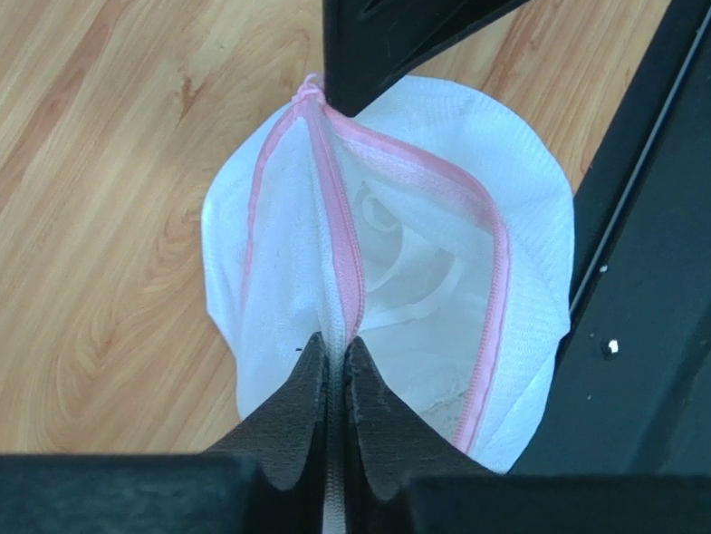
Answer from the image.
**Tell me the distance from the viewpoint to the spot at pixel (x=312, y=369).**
Around 12 centimetres.

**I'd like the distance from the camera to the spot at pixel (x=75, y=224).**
The spot at pixel (x=75, y=224) sits about 30 centimetres away.

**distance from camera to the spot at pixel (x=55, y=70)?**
It's roughly 31 centimetres from the lens.

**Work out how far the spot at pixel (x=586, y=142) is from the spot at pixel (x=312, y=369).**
That's roughly 24 centimetres.

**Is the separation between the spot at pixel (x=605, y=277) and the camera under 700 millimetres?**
Yep.

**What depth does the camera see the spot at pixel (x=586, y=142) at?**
Close to 31 centimetres.

